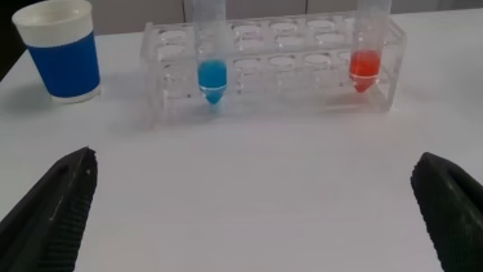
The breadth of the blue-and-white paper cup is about 62 millimetres.
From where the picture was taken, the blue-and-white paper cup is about 397 millimetres away.
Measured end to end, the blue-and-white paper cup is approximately 106 millimetres.
